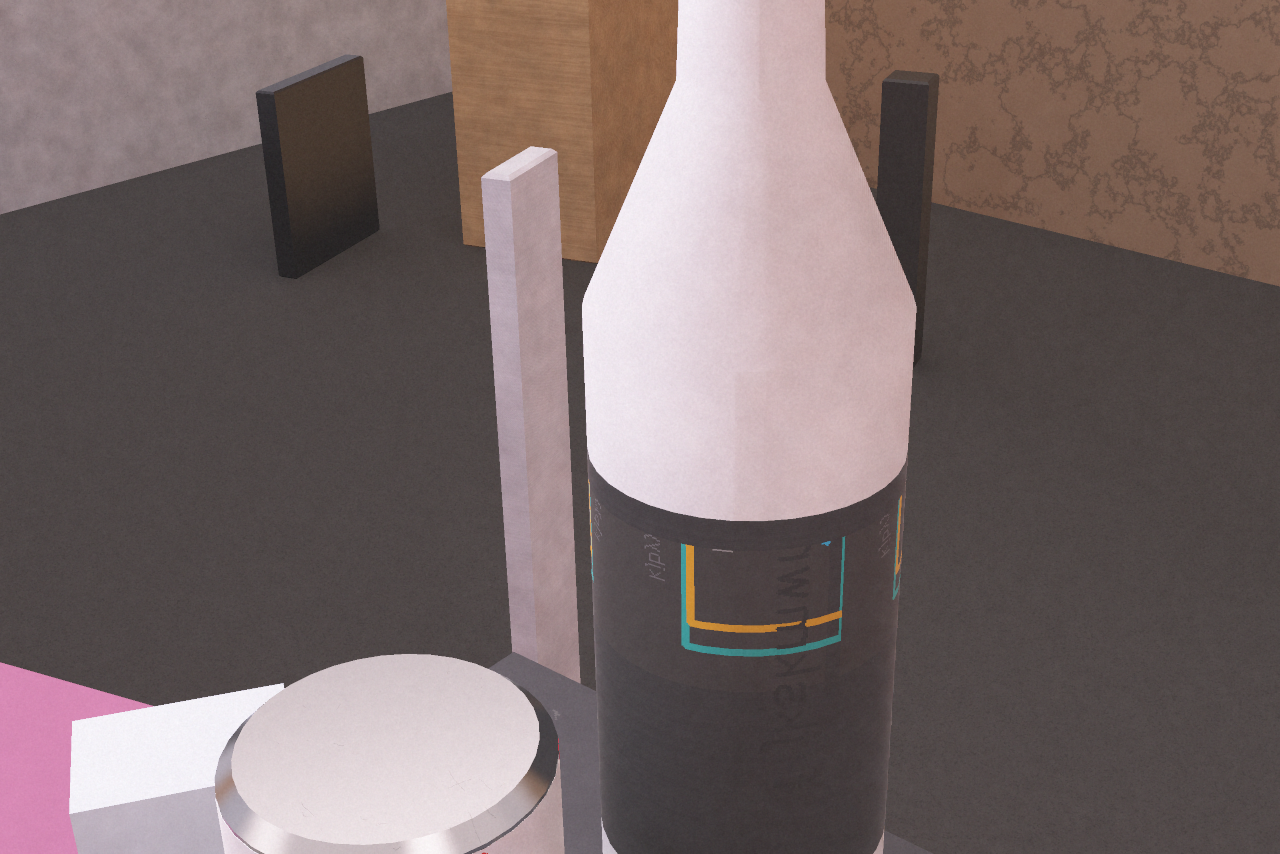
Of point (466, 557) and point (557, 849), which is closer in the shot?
point (557, 849)

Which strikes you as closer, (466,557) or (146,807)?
(146,807)

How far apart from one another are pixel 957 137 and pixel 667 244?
3.320m

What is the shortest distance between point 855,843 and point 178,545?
2.064 m

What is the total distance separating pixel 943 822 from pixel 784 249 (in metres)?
1.541

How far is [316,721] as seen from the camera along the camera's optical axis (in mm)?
355

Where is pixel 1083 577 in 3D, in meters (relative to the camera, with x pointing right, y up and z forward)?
(0.608, -0.206, 2.212)

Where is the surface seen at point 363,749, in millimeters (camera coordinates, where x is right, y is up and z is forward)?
(-59, -69, 346)

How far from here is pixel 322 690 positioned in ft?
1.200

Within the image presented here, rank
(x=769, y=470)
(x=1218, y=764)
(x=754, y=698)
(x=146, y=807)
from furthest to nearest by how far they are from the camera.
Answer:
(x=1218, y=764), (x=146, y=807), (x=754, y=698), (x=769, y=470)

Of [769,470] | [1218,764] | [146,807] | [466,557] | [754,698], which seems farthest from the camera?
[466,557]

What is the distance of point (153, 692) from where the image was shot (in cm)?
201.5

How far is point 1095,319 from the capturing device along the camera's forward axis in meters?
3.017

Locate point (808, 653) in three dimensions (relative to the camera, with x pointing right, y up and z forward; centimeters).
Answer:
(3.8, -5.2, 36.9)

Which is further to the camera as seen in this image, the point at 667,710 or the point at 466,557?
the point at 466,557

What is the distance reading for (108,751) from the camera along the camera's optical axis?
0.429 m

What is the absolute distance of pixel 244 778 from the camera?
33.8 centimetres

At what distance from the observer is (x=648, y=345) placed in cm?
34.2

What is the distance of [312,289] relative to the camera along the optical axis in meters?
3.231

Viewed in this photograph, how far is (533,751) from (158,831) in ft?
0.423

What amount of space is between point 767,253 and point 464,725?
0.122 metres

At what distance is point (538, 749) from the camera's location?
0.345m

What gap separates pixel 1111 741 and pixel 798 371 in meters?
1.683
